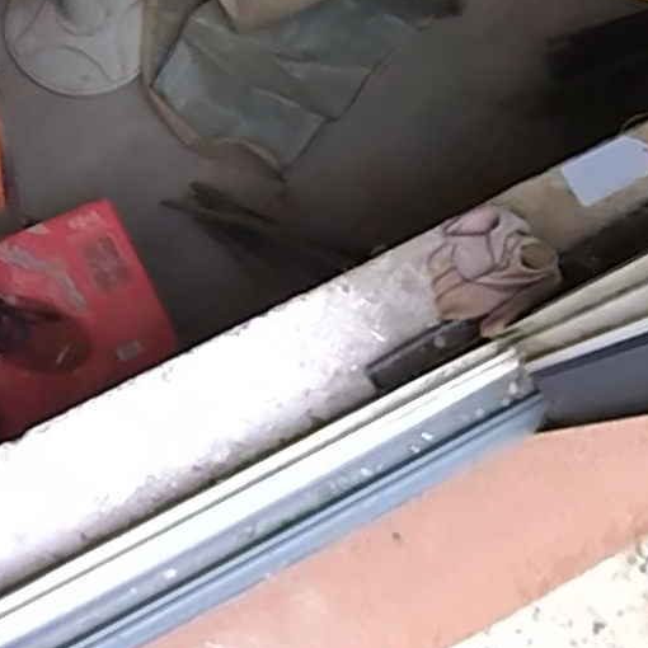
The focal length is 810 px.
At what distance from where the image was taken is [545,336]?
1.940ft

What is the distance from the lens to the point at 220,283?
1715mm

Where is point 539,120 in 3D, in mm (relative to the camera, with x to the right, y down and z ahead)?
(453, -447, 1836)

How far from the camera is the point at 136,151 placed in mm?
1726

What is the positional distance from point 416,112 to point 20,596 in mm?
1506

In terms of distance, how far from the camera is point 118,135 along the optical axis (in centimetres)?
171.9

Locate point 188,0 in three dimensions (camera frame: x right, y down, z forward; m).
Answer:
(-0.312, -0.733, 1.783)

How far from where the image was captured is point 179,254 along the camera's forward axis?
5.627 feet

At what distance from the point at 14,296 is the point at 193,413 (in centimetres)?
74.0

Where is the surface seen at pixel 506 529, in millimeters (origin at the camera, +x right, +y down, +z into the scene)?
(138, 161, 682)

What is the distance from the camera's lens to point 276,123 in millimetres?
1738

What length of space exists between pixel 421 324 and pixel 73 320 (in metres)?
0.76

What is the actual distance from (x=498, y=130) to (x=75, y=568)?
151.1 centimetres

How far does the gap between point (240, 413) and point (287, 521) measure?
0.289 feet

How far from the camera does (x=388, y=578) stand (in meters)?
0.65

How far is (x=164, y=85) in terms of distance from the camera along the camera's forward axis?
1732 mm

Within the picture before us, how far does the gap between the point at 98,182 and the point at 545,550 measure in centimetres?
130.7

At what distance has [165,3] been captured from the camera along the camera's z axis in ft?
5.87
